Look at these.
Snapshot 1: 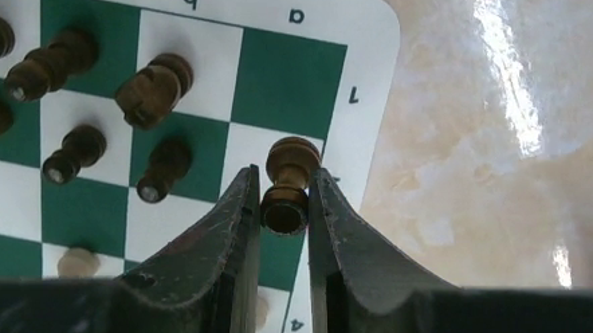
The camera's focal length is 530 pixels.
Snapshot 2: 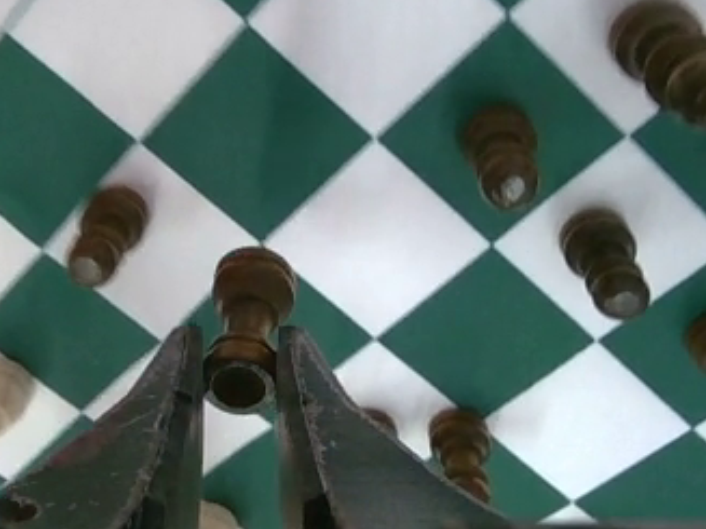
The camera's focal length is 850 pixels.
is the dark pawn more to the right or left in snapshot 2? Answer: right
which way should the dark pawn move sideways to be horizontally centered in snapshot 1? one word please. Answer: right
